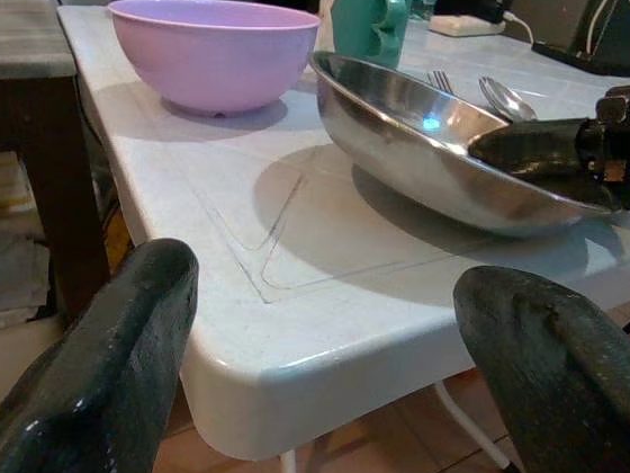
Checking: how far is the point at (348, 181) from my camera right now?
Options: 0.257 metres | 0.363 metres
0.257 metres
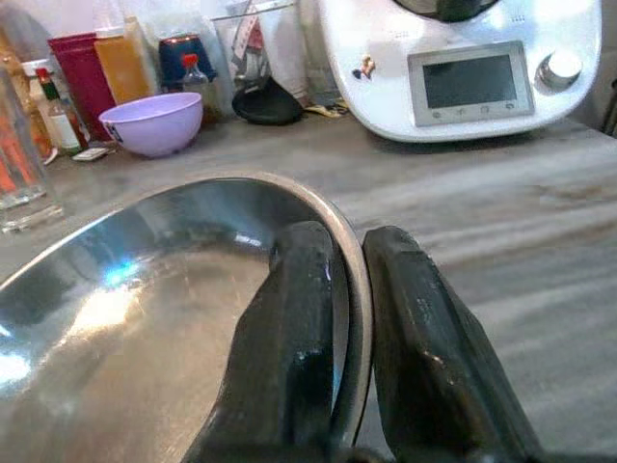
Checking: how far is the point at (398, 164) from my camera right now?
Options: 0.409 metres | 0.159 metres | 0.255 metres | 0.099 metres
0.409 metres
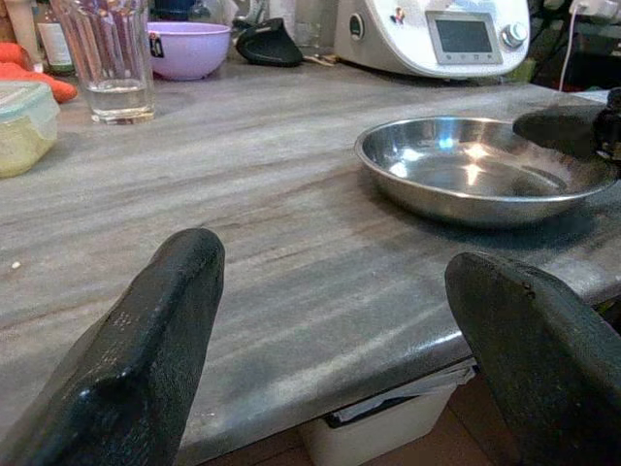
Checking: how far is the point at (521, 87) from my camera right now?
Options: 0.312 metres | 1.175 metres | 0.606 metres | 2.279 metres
0.606 metres
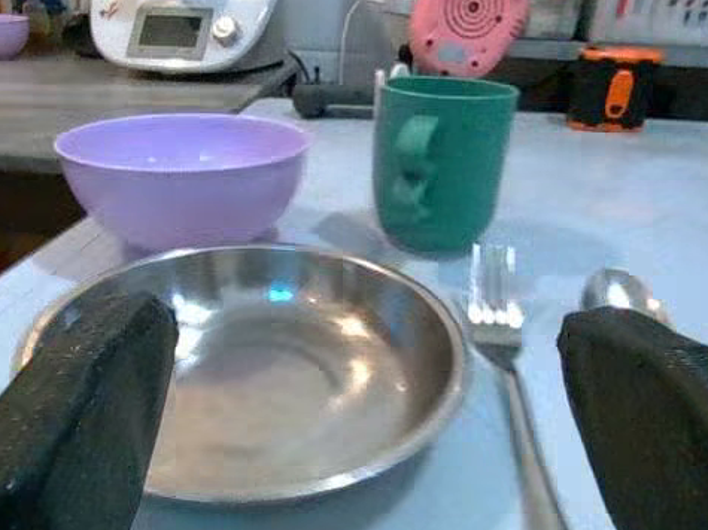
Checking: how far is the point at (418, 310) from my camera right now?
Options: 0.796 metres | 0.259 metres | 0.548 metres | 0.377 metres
0.259 metres
